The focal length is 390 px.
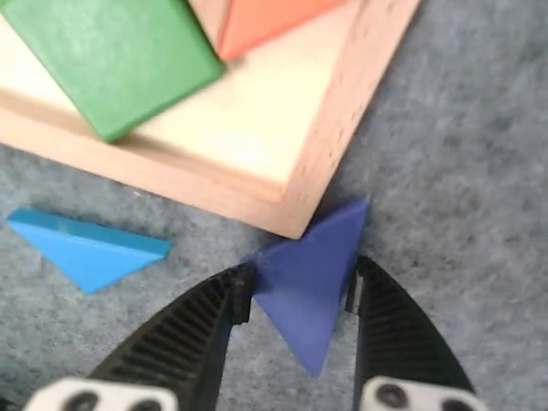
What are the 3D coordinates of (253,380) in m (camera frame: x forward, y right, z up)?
(0.147, -0.006, -0.067)

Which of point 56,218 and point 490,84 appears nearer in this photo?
point 490,84

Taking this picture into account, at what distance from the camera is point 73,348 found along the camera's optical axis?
147 millimetres

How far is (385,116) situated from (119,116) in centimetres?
6.2

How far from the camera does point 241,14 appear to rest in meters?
0.076

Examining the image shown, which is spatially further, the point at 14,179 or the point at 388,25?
the point at 14,179

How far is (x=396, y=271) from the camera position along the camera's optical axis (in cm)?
11.6

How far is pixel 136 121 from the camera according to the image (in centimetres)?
9.1

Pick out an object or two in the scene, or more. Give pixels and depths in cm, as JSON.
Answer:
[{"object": "tray", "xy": [342, 111], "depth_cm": 8.8}, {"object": "dark blue triangle", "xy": [313, 256], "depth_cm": 10.9}, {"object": "light blue triangle", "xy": [90, 249], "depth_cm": 11.4}]

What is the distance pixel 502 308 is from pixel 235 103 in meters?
0.103

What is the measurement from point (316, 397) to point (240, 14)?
13.6cm

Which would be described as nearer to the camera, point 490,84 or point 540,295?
point 490,84

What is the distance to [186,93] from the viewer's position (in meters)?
0.087

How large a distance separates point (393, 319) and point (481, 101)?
0.055m

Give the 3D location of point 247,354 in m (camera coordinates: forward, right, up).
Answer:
(0.139, -0.008, -0.055)

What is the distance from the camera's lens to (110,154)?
9.6 cm

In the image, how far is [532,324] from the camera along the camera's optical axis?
12.5 cm

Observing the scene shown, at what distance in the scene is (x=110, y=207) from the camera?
0.113 metres
